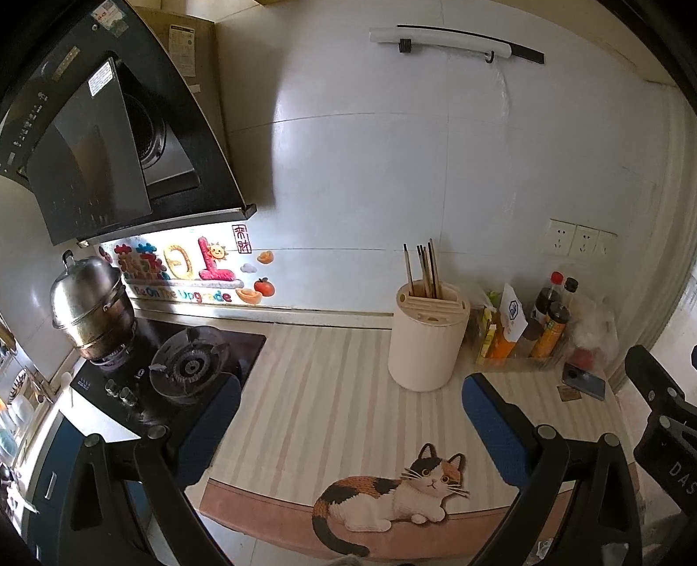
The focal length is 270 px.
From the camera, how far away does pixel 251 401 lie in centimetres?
52.1

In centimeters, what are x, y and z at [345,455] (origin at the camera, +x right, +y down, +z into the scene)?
(-0.6, 31.2, 41.5)

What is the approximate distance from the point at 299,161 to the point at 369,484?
0.59 m

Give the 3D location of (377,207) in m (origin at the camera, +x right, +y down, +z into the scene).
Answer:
(0.056, -0.149, 0.517)

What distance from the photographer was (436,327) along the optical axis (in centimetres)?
42.0

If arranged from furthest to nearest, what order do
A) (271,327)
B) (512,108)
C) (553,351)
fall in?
1. (271,327)
2. (553,351)
3. (512,108)

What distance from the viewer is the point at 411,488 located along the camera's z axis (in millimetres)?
336

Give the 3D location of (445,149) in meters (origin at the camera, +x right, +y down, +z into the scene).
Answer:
(0.175, -0.244, 0.426)

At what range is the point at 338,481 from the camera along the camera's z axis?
1.189ft

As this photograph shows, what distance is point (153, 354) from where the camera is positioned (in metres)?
0.59

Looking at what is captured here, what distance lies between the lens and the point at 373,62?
0.34 m

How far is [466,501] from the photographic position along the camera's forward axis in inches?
12.05

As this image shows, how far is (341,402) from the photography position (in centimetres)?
52.0

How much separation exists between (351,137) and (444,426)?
1.870 feet

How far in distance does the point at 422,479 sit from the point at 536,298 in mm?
509

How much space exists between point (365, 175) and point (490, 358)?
0.47m

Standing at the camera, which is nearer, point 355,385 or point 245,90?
point 245,90

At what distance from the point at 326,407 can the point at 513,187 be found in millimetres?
583

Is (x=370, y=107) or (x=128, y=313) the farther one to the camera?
(x=128, y=313)

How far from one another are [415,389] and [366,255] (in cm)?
30.3

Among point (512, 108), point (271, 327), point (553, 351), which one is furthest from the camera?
point (271, 327)

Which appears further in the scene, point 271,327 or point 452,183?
point 271,327

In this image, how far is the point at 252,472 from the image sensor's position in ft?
1.27
